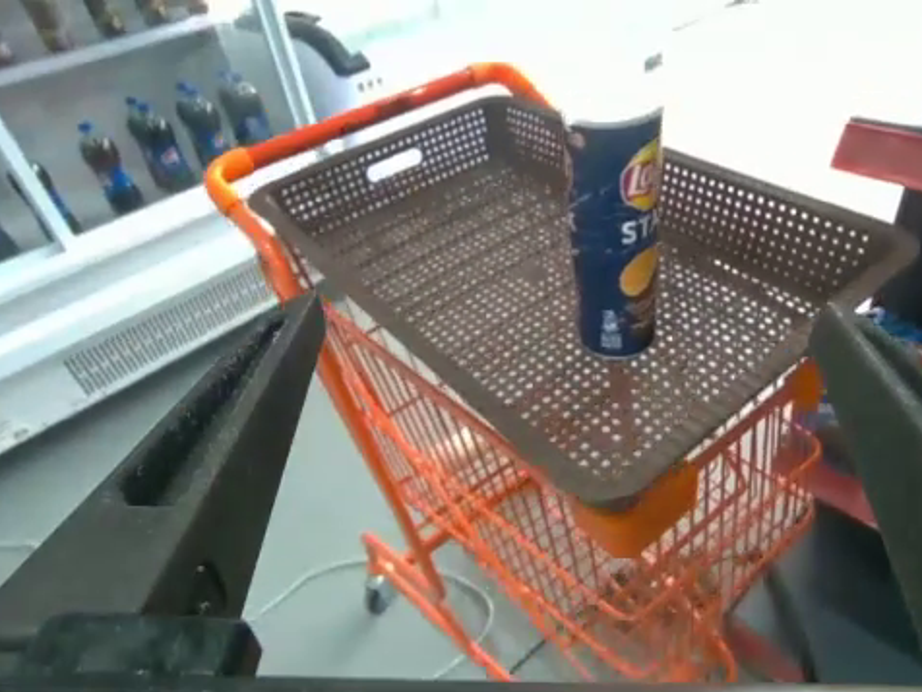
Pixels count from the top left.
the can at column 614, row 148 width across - 0.059 m
